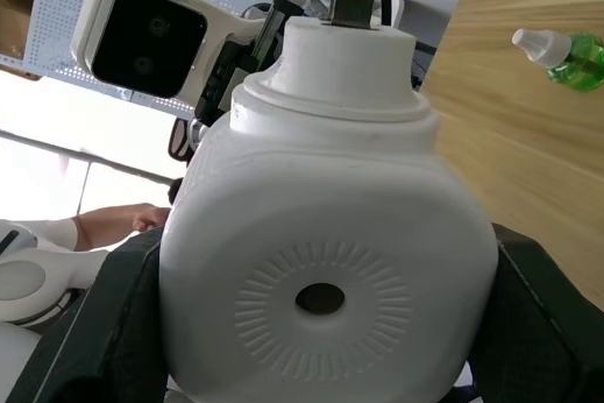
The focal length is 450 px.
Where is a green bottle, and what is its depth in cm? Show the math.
Position in the image: (578, 61)
Edge pixels: (553, 80), (570, 35)
Span in the image = √((570 − 553)² + (80 − 35)²) = 48 px
Actual span ≈ 3.8 cm
Distance = focal length × actual span ÷ span in the image = 450 × 3.8 ÷ 48 = 35.6 cm
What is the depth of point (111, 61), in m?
0.176
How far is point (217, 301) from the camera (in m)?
0.074
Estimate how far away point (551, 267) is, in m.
0.072
